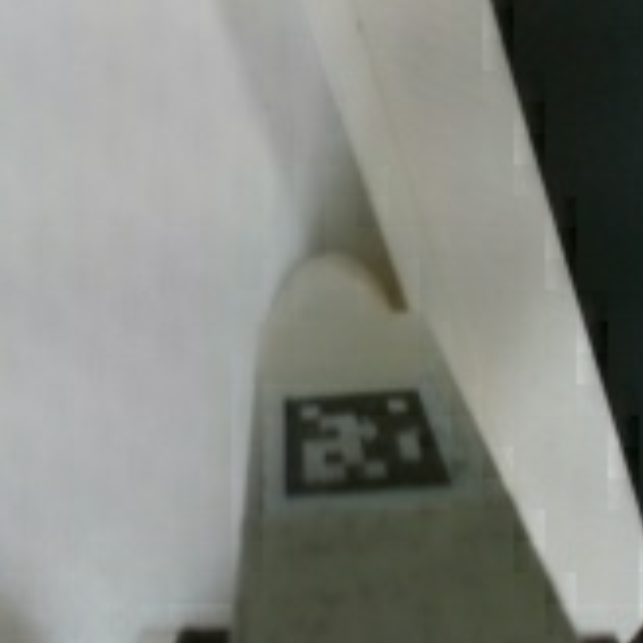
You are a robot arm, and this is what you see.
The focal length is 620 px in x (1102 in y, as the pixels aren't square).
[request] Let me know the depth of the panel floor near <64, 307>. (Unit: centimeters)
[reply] The panel floor near <64, 307> sits about 13 cm away.
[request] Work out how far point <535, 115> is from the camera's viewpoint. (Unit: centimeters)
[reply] 14 cm from the camera.
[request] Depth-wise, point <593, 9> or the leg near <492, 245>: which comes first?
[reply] The leg near <492, 245>.
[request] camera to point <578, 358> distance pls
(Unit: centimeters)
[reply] 11 cm or so.
